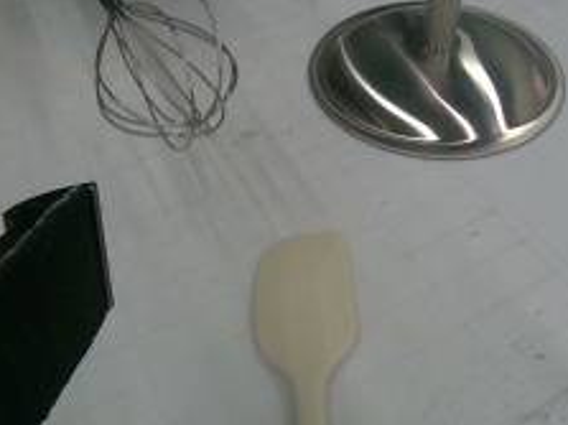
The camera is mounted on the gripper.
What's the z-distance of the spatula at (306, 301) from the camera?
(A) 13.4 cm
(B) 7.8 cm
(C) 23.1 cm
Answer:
(C)
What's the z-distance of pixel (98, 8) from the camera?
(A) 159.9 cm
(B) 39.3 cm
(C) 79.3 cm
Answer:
(B)
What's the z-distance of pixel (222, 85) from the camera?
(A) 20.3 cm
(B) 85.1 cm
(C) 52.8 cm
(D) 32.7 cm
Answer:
(D)
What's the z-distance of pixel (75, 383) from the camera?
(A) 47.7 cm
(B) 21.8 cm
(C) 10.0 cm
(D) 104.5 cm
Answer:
(B)
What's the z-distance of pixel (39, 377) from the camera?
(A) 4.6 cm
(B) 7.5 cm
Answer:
(B)
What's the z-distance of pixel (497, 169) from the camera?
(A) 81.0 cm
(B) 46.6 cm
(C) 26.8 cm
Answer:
(C)
